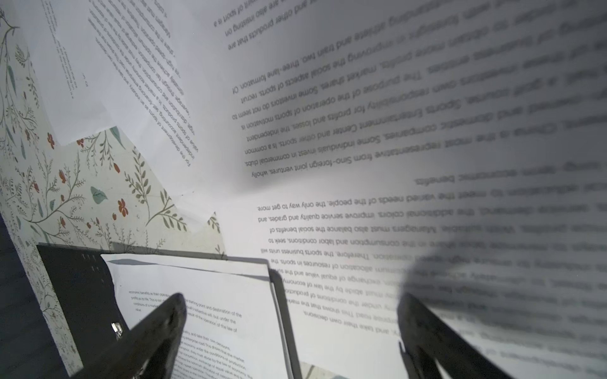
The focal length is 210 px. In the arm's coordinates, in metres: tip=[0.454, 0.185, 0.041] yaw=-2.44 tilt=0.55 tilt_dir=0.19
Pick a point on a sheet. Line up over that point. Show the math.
Sheet: pixel (230, 345)
Going straight down, the gripper lands at: (315, 271)
Error right in the picture ≈ -0.070 m
Error up in the picture ≈ -0.082 m
Picture right, in the arm's axes = (cos(yaw), sin(yaw)) = (cos(-2.44), sin(-2.44)) = (-0.764, -0.645)
Picture up, in the arm's axes = (-sin(yaw), cos(yaw)) = (0.645, -0.764)
Move = error right × picture right + error up × picture up = -0.070 × (-0.764, -0.645) + (-0.082) × (0.645, -0.764) = (0.001, 0.108) m
New position = tip + move = (0.454, 0.185) + (0.001, 0.108) = (0.455, 0.293) m
Length of the move = √(0.001² + 0.108²) = 0.108 m
Lined up already (within 0.02 m)? 0.108 ≥ 0.02, so no
